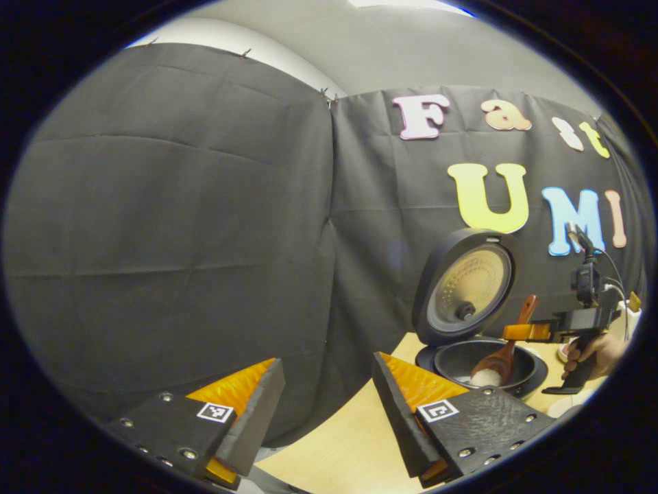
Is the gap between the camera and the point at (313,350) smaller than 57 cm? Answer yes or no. no
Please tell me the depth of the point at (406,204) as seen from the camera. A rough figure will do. 87 cm
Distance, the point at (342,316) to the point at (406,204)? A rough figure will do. 64 cm
